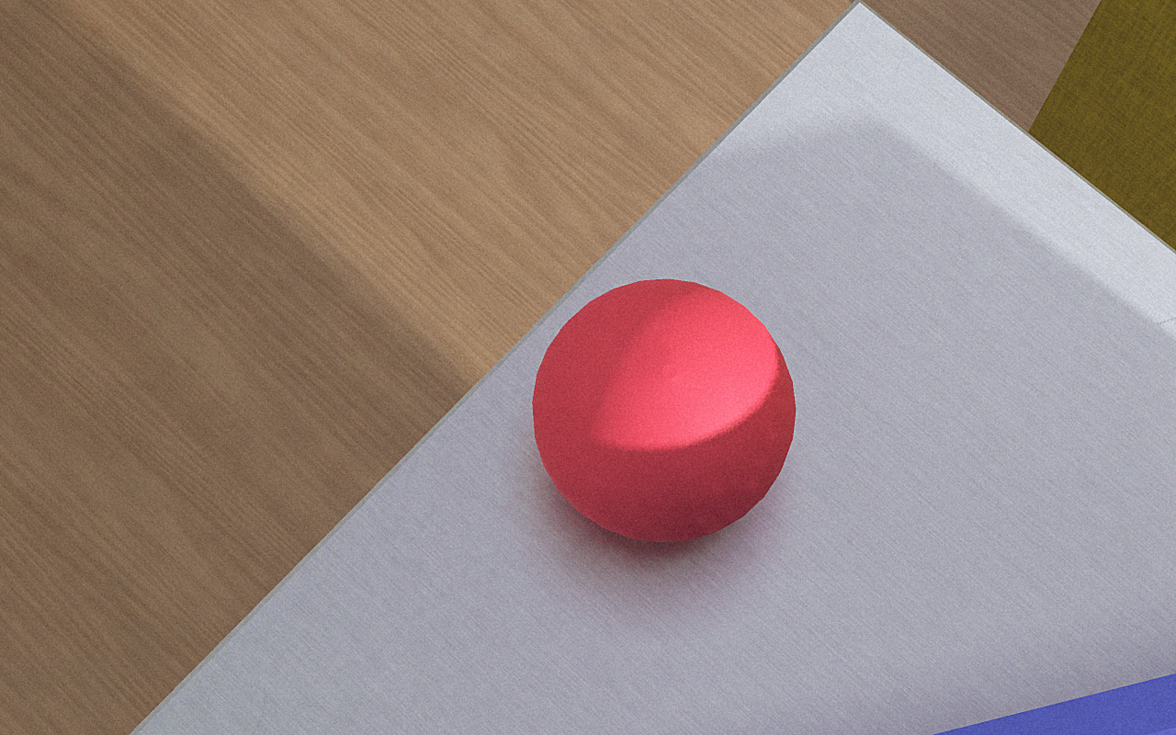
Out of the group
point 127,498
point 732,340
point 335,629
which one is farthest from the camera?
point 127,498

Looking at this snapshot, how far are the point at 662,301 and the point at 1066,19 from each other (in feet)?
3.63

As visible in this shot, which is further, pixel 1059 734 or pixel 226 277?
pixel 226 277

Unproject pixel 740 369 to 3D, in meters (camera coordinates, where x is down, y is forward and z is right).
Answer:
(0.001, 0.455, 0.038)

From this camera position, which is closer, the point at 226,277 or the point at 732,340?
the point at 732,340

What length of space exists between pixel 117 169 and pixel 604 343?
3.457ft

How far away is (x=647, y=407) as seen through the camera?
44.8 centimetres

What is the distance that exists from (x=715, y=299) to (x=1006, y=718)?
0.14 metres

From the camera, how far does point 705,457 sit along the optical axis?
0.45m

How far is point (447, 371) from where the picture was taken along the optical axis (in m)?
1.38

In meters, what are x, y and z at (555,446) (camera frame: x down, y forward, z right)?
(0.020, 0.464, -0.008)

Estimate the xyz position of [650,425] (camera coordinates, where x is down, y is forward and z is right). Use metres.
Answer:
(0.014, 0.448, 0.015)

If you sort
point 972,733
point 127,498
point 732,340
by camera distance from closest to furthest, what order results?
point 972,733, point 732,340, point 127,498

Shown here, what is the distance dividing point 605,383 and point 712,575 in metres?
0.08

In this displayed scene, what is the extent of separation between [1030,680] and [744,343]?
128mm

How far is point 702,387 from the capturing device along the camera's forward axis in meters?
0.45

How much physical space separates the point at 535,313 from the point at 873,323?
0.88m

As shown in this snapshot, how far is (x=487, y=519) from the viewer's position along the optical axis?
509 millimetres

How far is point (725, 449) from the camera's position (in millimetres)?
452

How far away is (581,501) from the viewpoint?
0.47 metres

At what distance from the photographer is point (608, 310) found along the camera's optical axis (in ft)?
1.52

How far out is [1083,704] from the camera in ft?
1.23

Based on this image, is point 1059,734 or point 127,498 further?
point 127,498
